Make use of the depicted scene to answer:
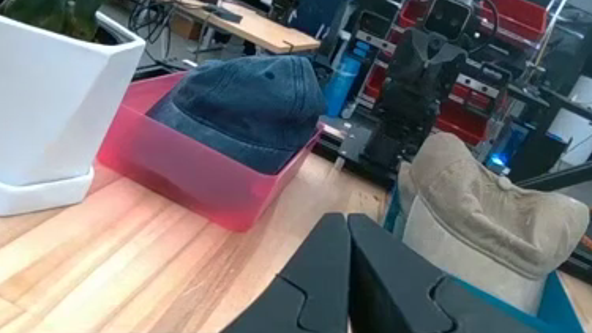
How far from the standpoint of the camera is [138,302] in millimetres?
356

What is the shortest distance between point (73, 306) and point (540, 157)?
15.270ft

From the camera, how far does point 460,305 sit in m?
0.067

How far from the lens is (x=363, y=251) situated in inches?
3.37

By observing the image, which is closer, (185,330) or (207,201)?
(185,330)

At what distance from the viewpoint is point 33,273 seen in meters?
0.341

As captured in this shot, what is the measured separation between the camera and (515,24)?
442.2cm

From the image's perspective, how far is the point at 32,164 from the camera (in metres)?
0.370

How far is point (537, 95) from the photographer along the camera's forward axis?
170.82 inches

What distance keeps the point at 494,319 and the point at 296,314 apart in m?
0.024

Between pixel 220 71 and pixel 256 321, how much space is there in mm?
495

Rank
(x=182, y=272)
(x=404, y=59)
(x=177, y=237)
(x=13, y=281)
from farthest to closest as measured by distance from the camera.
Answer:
(x=404, y=59)
(x=177, y=237)
(x=182, y=272)
(x=13, y=281)

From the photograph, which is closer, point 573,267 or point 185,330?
point 185,330

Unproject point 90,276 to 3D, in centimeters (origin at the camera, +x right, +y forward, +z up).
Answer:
(-14.3, 36.0, -7.7)

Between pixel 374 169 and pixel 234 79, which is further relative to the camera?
pixel 374 169

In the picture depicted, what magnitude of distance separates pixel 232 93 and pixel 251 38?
1561 millimetres

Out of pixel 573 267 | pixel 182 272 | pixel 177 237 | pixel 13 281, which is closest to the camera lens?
pixel 13 281

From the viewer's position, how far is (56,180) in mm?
398

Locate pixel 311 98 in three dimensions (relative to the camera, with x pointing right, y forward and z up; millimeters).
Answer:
(17, 546, 73)

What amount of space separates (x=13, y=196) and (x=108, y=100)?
9.7 centimetres

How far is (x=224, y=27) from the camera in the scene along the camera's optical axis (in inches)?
80.63

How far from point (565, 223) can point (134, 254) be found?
411mm

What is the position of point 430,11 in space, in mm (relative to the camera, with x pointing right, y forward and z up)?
(163, 615, 189)
